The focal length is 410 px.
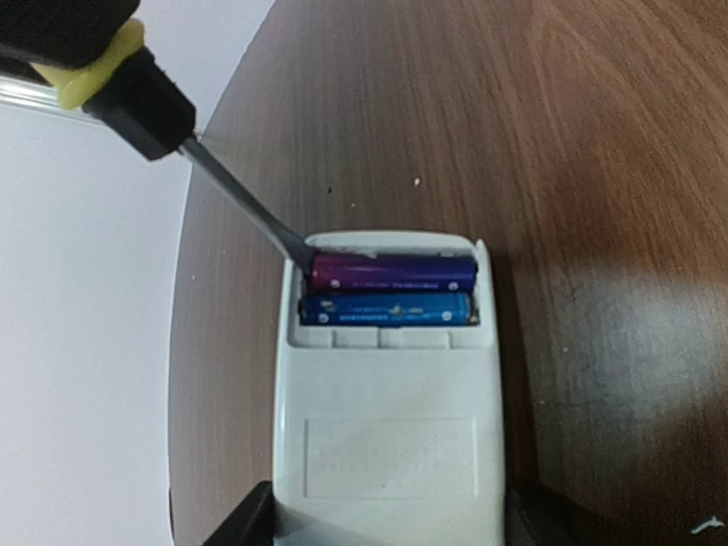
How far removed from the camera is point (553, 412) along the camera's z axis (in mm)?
87

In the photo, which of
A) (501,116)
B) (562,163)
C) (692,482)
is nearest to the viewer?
(692,482)

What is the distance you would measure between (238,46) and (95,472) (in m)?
0.68

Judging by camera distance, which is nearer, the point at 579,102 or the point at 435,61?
the point at 579,102

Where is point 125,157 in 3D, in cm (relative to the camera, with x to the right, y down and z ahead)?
(-44.8, -21.9, 67.1)

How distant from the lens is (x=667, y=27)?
2.87 inches

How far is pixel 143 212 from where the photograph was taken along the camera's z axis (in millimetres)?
658

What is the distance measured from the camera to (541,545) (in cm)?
6.1

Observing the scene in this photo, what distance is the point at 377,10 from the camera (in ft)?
0.68

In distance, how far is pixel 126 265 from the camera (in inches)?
23.94

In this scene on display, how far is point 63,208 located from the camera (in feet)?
1.88

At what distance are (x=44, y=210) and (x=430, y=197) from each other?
0.70m

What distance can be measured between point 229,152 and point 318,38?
20.0 cm

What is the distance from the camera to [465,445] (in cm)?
8.3

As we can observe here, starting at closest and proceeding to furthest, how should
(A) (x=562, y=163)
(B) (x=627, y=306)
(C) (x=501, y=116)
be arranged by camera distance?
(B) (x=627, y=306)
(A) (x=562, y=163)
(C) (x=501, y=116)

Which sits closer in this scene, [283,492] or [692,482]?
[692,482]

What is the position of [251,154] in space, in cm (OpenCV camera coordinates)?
(-10.0, -10.5, 34.9)

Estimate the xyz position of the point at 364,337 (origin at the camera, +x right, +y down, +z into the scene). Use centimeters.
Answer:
(0.0, 1.5, 9.6)

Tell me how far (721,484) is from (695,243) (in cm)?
4.9

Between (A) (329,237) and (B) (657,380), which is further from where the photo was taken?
(A) (329,237)

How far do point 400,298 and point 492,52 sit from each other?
0.09 metres

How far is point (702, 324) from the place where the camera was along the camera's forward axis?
0.204 feet
